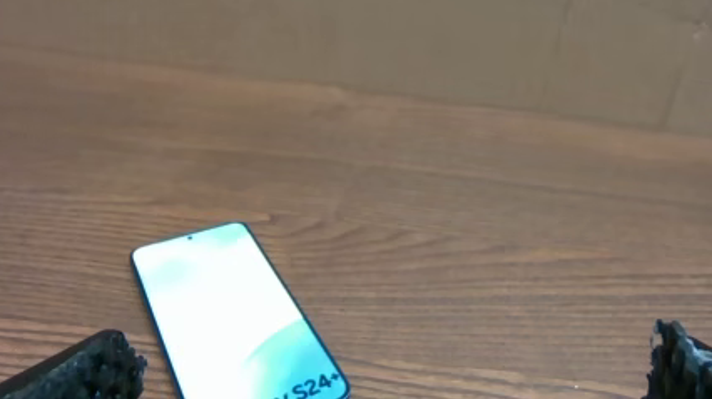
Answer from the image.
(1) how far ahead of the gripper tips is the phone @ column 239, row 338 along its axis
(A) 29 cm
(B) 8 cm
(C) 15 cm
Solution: C
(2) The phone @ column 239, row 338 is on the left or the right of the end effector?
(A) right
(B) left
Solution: B
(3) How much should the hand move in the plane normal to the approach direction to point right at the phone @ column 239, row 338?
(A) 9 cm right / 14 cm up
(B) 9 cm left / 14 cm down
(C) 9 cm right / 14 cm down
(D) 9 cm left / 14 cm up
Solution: B
